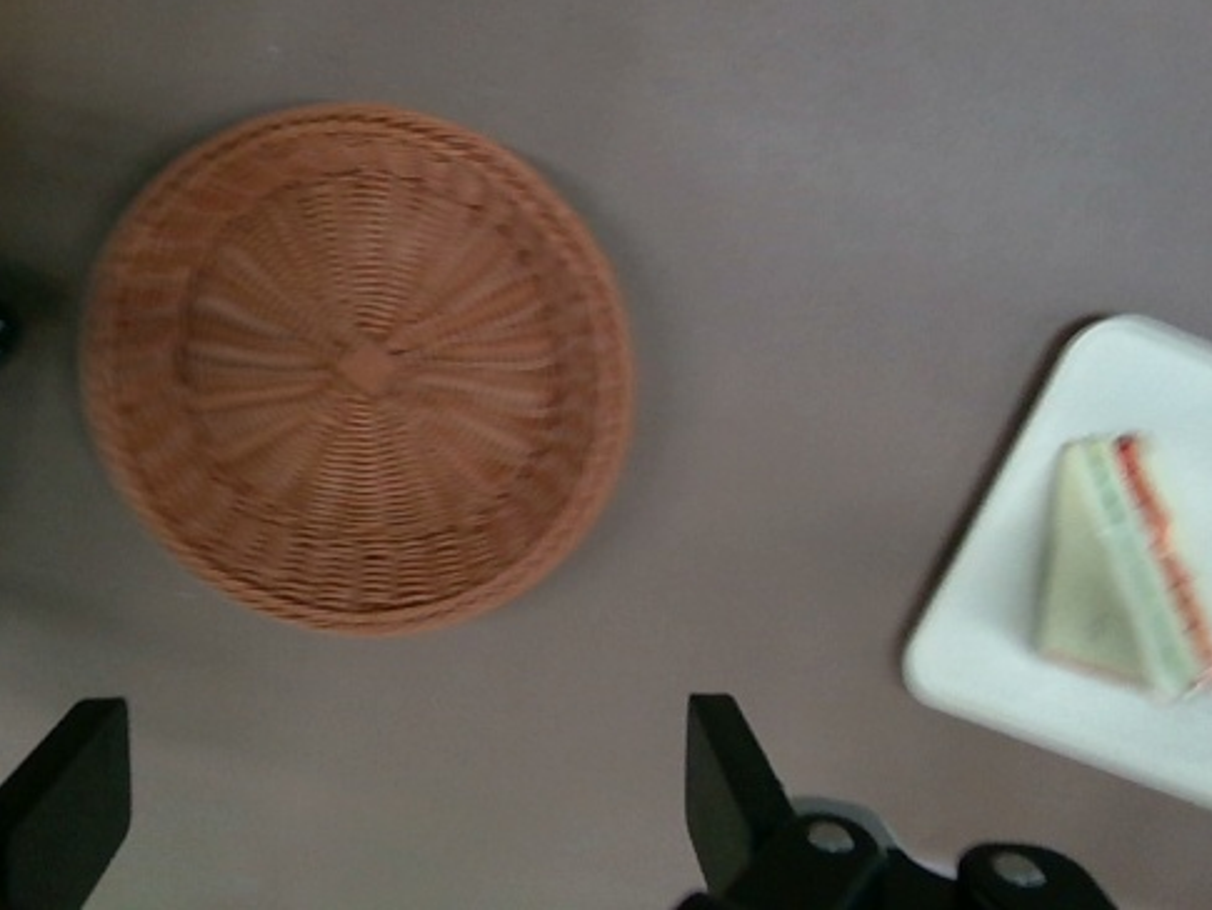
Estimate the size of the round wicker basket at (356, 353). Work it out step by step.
Real size ≈ 29.1 cm
Edges: (83, 370), (630, 370)
Apparent size = 630 − 83 = 547 px
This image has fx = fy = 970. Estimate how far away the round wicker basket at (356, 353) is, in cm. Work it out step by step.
Distance from the camera = focal length × real size / apparent size = 970 × 29.1 / 547 = 51.6 cm
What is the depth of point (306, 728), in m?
0.62
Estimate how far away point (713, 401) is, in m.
0.57
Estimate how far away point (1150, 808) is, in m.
0.63
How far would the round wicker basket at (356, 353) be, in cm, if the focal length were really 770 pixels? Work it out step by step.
Distance from the camera = focal length × real size / apparent size = 770 × 29.1 / 547 = 41.0 cm
